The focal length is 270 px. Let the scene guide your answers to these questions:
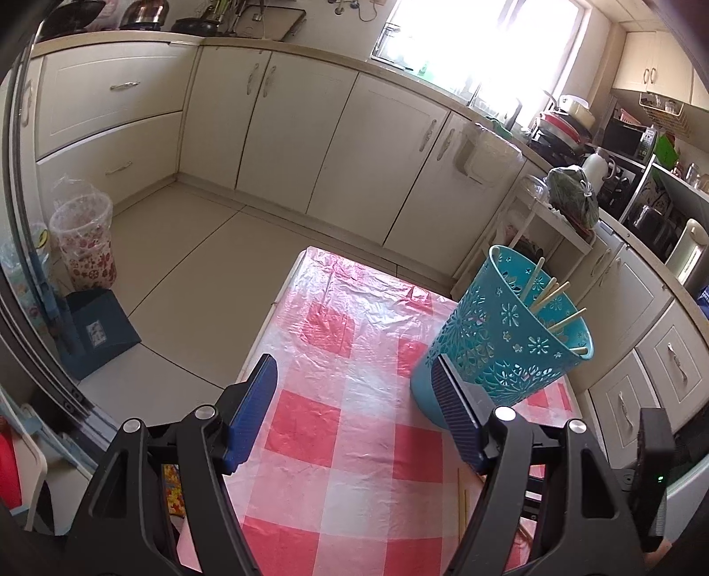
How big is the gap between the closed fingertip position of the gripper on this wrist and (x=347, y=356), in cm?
14.3

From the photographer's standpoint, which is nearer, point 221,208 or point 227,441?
point 227,441

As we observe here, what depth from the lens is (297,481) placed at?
0.162 m

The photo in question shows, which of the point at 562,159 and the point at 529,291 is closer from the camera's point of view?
the point at 529,291

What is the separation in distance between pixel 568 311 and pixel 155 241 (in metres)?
1.164

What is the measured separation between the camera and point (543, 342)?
147mm

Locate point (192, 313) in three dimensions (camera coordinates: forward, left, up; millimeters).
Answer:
(699, 467, -75)

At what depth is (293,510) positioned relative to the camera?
0.469 feet

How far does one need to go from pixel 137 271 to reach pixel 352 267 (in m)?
0.790

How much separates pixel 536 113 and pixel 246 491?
1.967 meters

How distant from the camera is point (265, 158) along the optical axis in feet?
3.394

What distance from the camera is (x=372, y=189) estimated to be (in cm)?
106.1

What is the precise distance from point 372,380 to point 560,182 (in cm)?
95.1

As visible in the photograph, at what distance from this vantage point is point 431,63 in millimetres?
1097

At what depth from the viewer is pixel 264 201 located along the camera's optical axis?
1.164 metres

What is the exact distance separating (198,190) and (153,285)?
2.207ft

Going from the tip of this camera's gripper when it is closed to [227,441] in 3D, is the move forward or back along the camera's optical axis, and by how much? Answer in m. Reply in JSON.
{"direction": "back", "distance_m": 0.066}

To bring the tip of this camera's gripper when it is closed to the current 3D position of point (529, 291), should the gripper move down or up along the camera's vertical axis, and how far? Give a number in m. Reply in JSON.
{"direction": "up", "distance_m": 0.031}

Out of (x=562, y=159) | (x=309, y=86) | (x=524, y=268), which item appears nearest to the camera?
(x=524, y=268)

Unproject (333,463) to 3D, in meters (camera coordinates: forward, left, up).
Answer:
(0.184, 0.015, -0.139)

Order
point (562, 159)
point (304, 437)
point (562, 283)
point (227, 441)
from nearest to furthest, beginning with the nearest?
1. point (227, 441)
2. point (304, 437)
3. point (562, 283)
4. point (562, 159)

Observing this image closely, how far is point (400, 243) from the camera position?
1.189 m

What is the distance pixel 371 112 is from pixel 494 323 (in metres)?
0.970

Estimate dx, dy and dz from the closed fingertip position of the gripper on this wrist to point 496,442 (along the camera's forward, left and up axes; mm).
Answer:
(-68, -42, -11)

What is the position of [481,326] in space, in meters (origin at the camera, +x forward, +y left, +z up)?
(0.187, -0.097, -0.029)

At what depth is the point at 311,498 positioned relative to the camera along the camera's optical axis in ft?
0.509

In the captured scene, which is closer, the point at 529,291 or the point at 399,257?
the point at 529,291
